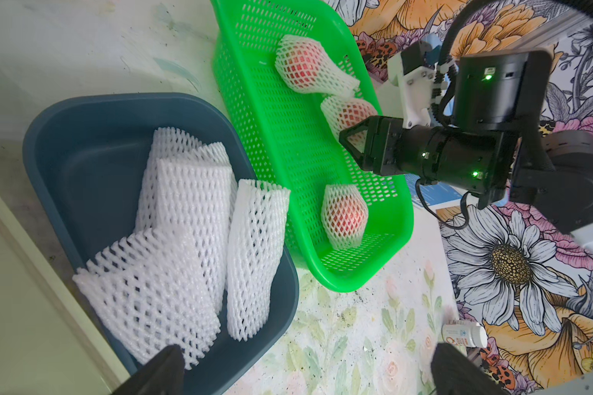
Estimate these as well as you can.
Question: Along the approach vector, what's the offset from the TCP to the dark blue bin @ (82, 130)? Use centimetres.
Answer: 16.0 centimetres from the fingertips.

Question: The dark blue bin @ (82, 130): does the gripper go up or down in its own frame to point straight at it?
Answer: Shift up.

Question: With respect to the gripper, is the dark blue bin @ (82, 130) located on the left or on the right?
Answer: From what I can see, left.

